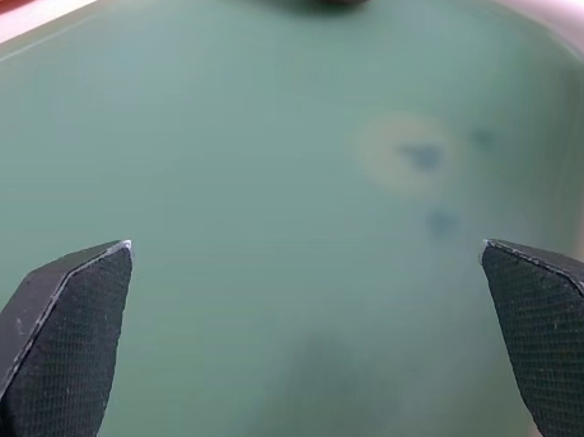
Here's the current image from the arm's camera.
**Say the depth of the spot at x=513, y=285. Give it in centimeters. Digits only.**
9.3

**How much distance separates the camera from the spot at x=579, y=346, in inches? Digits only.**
2.9

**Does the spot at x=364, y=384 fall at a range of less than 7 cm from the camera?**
no

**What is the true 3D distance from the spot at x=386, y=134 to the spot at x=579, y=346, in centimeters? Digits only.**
13.3

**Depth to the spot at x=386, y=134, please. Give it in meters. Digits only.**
0.196

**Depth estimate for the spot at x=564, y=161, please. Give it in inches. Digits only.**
8.0

